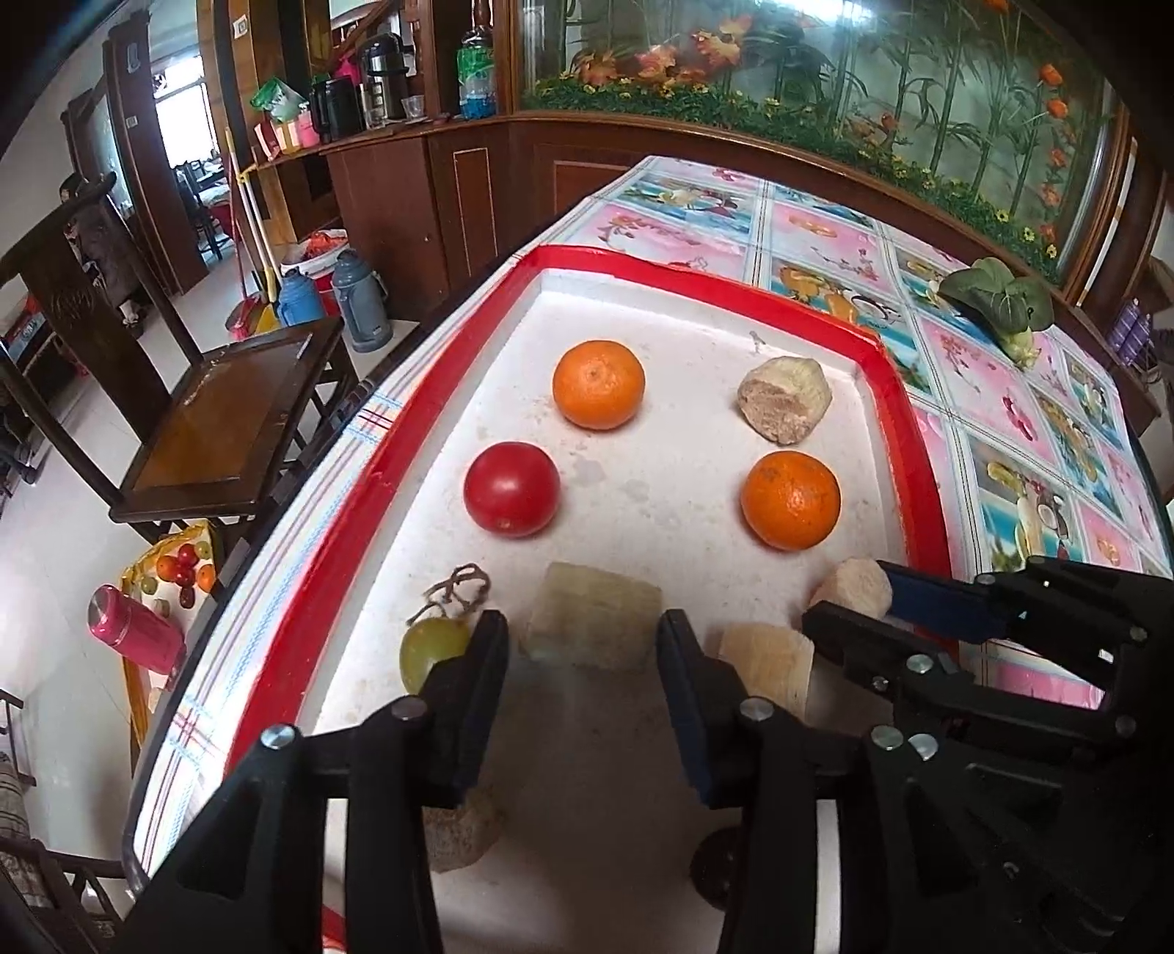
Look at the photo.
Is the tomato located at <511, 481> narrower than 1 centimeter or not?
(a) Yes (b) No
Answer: (b)
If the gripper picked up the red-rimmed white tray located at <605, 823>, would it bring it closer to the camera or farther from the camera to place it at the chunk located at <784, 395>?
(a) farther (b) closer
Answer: (a)
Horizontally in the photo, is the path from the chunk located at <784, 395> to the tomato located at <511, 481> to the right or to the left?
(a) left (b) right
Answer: (a)
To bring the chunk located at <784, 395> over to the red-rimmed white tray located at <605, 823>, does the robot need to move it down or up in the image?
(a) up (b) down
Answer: (b)
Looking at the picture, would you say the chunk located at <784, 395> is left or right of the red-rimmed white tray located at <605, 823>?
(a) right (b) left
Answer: (a)
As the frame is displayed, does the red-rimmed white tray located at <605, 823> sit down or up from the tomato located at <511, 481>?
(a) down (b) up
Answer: (a)
